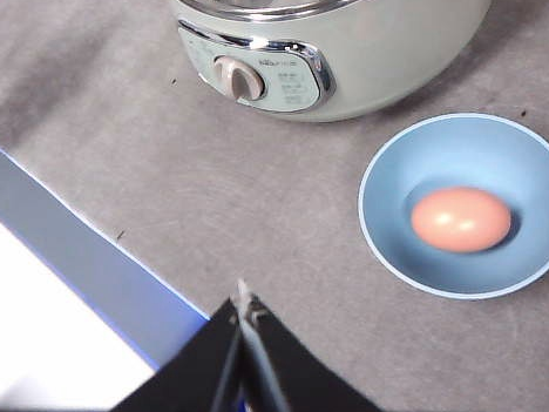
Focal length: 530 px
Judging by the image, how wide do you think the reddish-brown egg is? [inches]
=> about 1.7 in
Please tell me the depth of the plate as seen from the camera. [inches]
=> about 14.1 in
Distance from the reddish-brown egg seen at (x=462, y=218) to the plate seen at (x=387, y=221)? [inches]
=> about 1.9 in
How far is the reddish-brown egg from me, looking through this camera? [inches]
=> about 13.1 in
